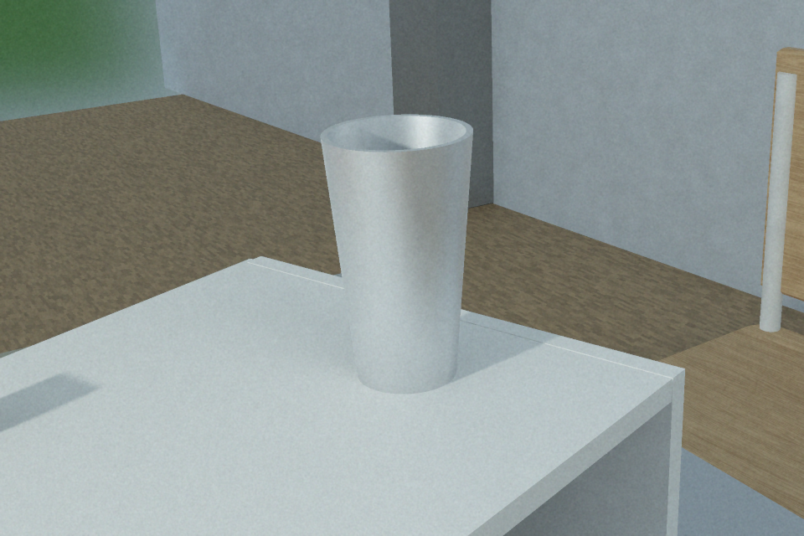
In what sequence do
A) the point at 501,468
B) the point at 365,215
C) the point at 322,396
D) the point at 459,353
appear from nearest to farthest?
the point at 501,468 → the point at 365,215 → the point at 322,396 → the point at 459,353

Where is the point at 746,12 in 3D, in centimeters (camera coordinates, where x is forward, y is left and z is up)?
(281.2, -81.0, 59.9)

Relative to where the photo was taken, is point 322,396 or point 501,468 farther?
point 322,396

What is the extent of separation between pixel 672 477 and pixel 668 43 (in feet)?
8.584

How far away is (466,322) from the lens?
2.003ft

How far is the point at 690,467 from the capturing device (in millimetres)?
790

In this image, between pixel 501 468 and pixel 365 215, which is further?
pixel 365 215

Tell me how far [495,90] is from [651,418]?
3.159m

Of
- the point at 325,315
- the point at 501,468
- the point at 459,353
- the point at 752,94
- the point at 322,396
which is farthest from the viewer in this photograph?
the point at 752,94

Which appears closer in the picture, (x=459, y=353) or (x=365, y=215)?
(x=365, y=215)

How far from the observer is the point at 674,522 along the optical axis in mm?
575

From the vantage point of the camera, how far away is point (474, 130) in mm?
3671

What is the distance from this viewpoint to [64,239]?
3.619 m

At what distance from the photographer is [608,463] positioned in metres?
0.579

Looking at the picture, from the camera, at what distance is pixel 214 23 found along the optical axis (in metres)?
5.107

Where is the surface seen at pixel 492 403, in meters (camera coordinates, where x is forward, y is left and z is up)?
(0.526, -0.040, -0.059)

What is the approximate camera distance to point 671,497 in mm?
566

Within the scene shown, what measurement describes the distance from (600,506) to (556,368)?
83 mm

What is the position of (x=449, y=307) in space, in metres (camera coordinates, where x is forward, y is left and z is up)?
(0.529, -0.021, -0.018)

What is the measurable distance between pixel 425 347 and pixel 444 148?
0.091 metres

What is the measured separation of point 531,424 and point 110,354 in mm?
217

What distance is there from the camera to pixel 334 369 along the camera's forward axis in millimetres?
564

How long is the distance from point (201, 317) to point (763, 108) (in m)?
2.440
